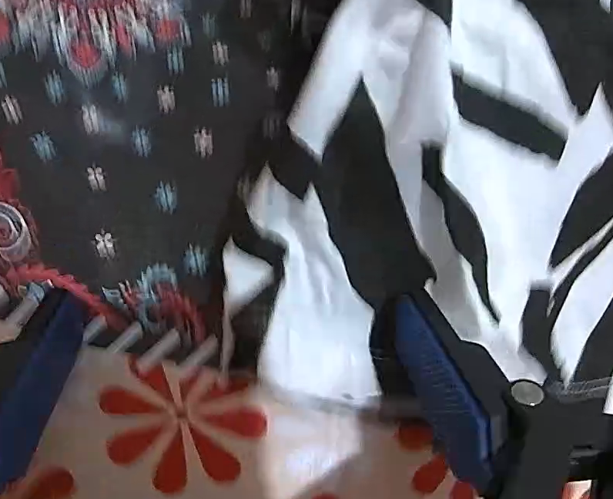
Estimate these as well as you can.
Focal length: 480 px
> So how far away from us is the spot at pixel column 47, row 336 in this picture, in cm? Tell me briefly.
Somewhere near 8.8 cm.
> Need depth of the spot at pixel column 164, row 315 from the camera. I need it in cm. Tell me briefly.
Depth: 11.8 cm.
> Need depth of the spot at pixel column 566, row 214 from the camera. I need it in cm. Answer in a sentence.
It's about 13.9 cm away.
> Okay, the spot at pixel column 526, row 357 versus the spot at pixel column 170, row 477: which one's closer to the camera? Answer in a sentence.
The spot at pixel column 170, row 477 is nearer the lens.
> Estimate the distance between the camera and the spot at pixel column 528, row 233. I need it in cm. Answer in a sentence.
The camera is 13.1 cm from the spot at pixel column 528, row 233.
> What's the distance from my viewpoint to the spot at pixel column 427, row 433, in cm? Answer in a sentence.
The spot at pixel column 427, row 433 sits about 11.0 cm away.
> Measure the spot at pixel column 566, row 214 to the spot at pixel column 526, row 357, straight line. I need it in cm. Answer in a sentence.
The distance is about 5.0 cm.
